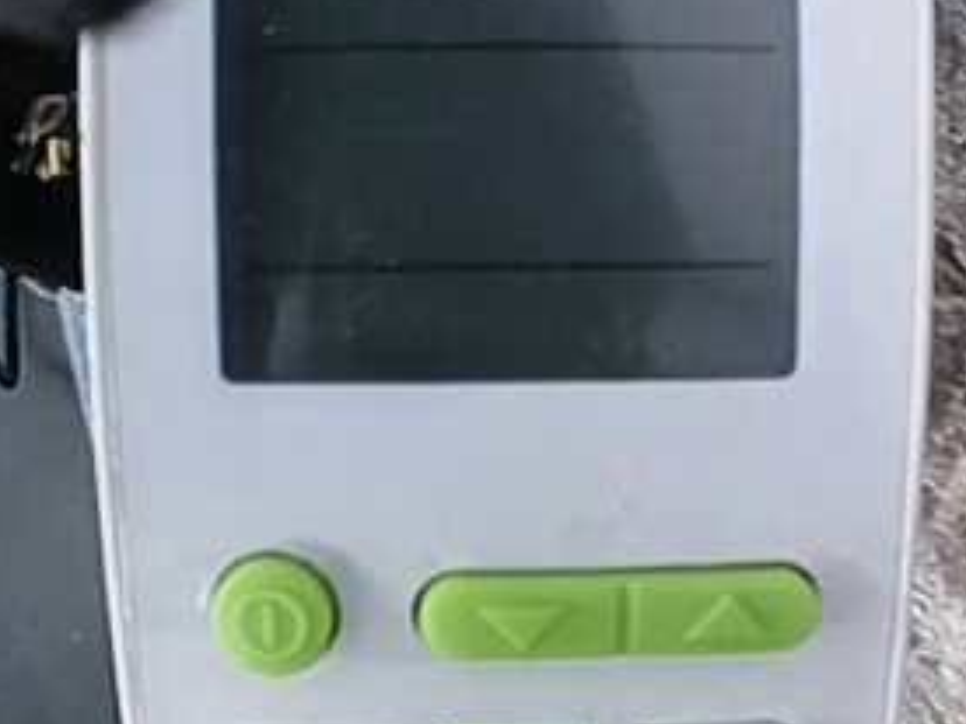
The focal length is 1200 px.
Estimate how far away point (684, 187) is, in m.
0.074
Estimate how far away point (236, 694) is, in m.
0.077
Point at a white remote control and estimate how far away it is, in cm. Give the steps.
Location: (509, 166)
Endpoints: (103, 463), (915, 463)
Apparent size = 915 - 103 = 812 px
Actual size ≈ 5.4 cm
Distance = focal length * actual size / apparent size = 1200 * 5.4 / 812 = 8.0 cm
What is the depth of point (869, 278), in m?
0.075
